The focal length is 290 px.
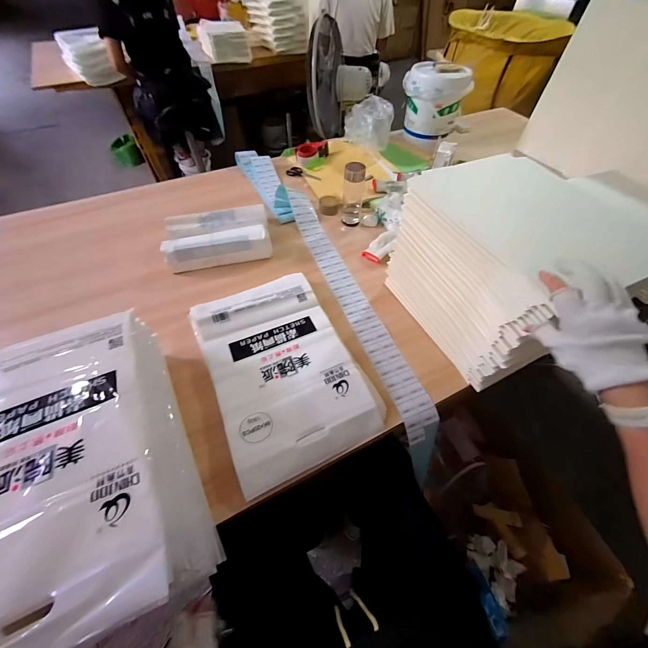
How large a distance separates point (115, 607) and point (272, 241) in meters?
0.857

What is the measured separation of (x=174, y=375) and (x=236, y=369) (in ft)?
0.474

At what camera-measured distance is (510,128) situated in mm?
1405

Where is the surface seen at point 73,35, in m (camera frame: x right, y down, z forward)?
(-1.404, -1.616, 1.620)

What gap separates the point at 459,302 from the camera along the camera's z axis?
0.590 m

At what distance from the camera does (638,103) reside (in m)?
0.954

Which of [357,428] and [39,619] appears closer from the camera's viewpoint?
[39,619]

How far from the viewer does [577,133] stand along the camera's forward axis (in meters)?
1.120

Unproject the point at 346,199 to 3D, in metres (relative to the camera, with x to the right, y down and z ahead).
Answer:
(0.076, -0.419, 0.971)

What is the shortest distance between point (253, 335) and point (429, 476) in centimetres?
80.4

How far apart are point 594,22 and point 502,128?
0.445m

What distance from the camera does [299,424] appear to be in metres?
0.572

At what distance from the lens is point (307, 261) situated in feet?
2.910

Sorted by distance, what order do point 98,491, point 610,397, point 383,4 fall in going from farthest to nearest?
point 383,4
point 98,491
point 610,397

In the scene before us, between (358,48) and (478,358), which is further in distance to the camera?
(358,48)

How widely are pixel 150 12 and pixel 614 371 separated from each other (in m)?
2.256

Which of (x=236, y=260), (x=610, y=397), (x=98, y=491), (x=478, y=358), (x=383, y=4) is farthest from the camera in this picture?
(x=383, y=4)

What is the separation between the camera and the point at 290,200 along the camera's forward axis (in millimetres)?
988

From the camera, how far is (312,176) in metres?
1.144

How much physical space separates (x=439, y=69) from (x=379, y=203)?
0.737m

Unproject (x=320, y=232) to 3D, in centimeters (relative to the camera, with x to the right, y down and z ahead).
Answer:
(-1.0, -30.5, 96.4)

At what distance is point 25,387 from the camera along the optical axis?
478mm

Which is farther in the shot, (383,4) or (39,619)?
(383,4)
